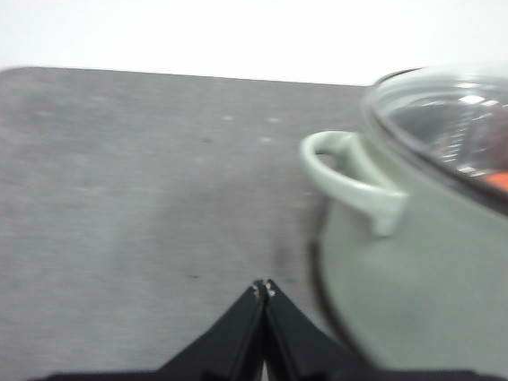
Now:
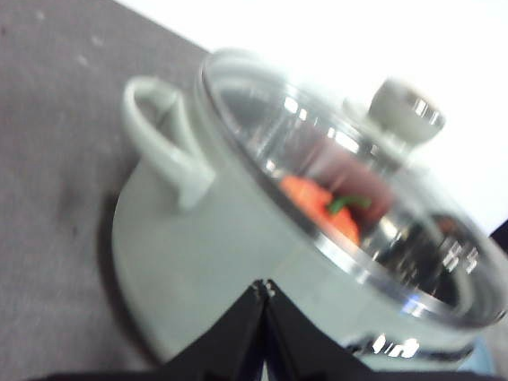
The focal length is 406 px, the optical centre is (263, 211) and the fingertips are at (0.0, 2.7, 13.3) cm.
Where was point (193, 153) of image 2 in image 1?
[379, 182]
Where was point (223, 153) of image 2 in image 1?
[409, 173]
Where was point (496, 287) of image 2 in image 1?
out of view
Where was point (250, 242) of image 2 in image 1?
[466, 253]
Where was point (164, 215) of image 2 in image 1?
[365, 246]
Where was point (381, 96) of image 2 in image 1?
out of view
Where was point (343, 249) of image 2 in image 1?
out of view
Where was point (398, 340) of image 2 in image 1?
out of view
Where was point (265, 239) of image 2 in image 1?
[483, 246]
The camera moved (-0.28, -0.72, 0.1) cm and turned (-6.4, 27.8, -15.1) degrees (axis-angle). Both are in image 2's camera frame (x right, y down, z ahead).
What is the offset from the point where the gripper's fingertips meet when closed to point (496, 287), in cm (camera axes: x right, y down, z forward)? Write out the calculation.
Same point in image 1: out of view, so can't triangulate
Depth ≈ 27.4 cm
Right of the camera = (x - centre x) * depth / focal length = (496 - 263) * 27.4 / 406 = 15.7 cm
Down from the camera = (y - centre y) * depth / focal length = (287 - 211) * 27.4 / 406 = 5.1 cm
From the fingertips = (right, down, depth) - fingertips = (15.7, 5.1, 27.4) - (0.0, 2.7, 13.3) = (15.7, 2.4, 14.1) cm
Between the fingers? no
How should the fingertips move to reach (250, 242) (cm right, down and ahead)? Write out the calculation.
Same point in image 1: (466, 253)
Lens distortion: small, but the point shifts too little to triangulate reliably
Depth ≈ 19.0 cm
Right of the camera = (x - centre x) * depth / focal length = (250 - 263) * 19.0 / 406 = -0.6 cm
Down from the camera = (y - centre y) * depth / focal length = (242 - 211) * 19.0 / 406 = 1.5 cm
From the fingertips = (right, down, depth) - fingertips = (-0.6, 1.5, 19.0) - (0.0, 2.7, 13.3) = (-0.6, -1.2, 5.7) cm
Between the fingers? no
